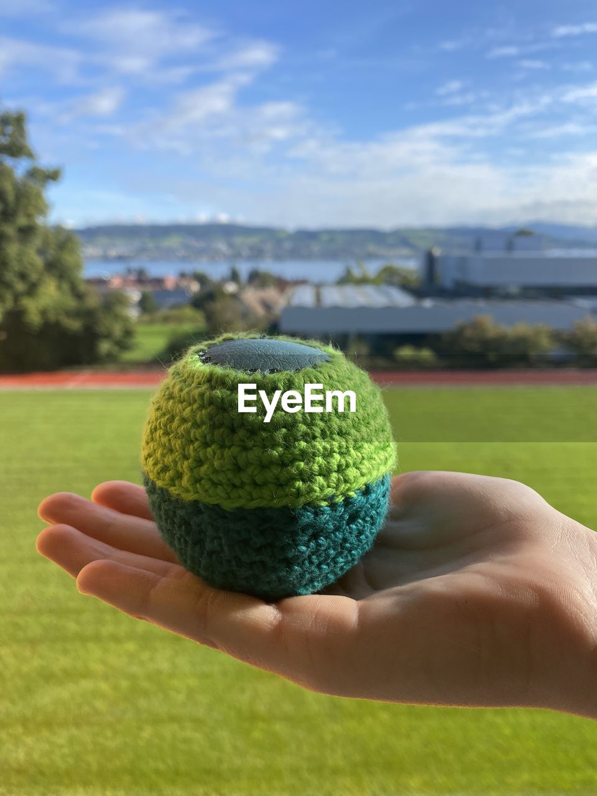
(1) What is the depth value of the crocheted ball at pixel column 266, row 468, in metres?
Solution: 0.199 m.
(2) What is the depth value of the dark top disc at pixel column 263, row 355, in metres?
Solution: 0.215 m.
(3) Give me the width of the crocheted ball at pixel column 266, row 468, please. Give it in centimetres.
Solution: 8.1 cm.
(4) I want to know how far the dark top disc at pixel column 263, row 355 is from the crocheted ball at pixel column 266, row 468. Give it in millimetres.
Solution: 39 mm.
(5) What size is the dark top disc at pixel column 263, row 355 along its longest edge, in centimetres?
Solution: 4.4 cm.
